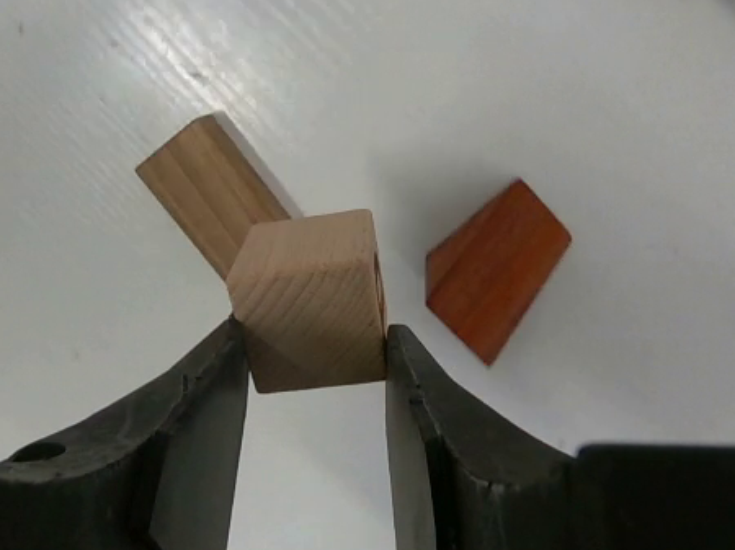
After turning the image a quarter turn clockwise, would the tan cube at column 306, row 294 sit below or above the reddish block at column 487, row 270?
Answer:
above
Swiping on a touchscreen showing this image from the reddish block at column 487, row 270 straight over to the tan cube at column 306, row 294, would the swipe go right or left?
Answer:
left
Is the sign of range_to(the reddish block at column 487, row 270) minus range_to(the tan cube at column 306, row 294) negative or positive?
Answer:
positive
